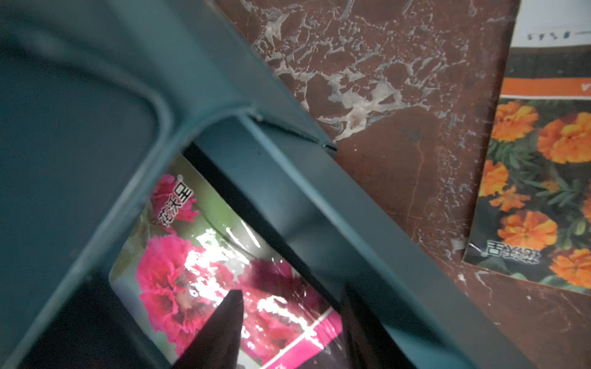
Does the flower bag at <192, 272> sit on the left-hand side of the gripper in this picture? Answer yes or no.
Yes.

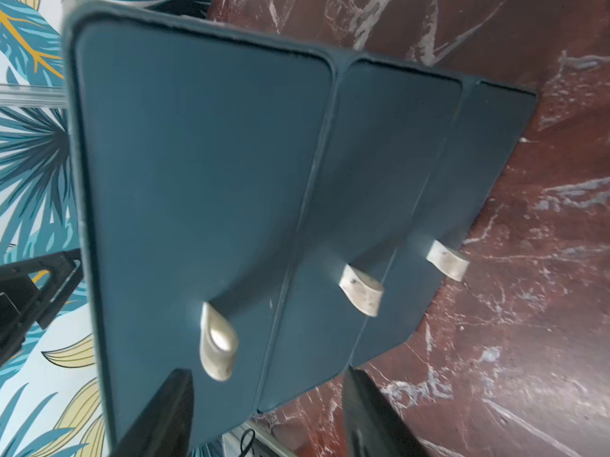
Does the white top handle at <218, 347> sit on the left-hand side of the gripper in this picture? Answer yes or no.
Yes.

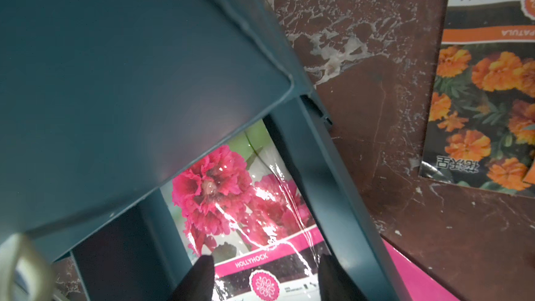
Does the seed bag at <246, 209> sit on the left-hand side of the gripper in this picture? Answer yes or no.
Yes.

